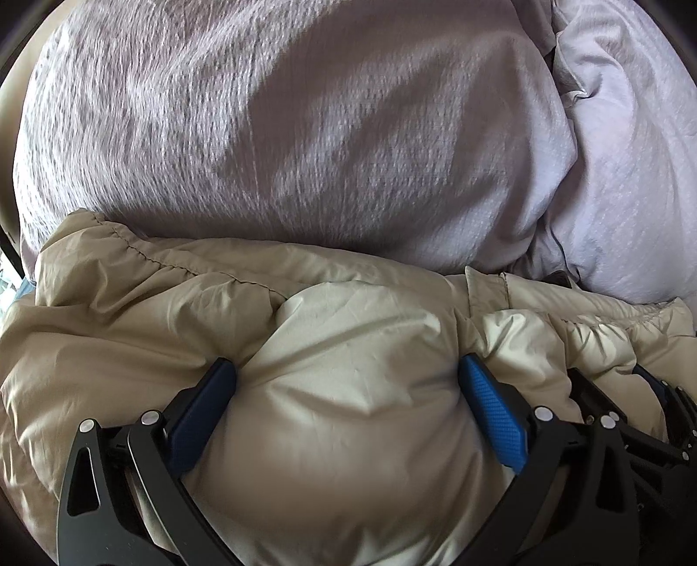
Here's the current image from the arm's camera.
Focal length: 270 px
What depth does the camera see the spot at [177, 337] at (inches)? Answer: 4
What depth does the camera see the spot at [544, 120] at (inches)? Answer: 4
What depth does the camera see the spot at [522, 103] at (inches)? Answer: 4
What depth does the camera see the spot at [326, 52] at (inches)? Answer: 3
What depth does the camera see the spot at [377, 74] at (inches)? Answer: 3
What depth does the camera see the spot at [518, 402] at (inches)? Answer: 3
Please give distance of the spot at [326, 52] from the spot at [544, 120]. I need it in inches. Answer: 5
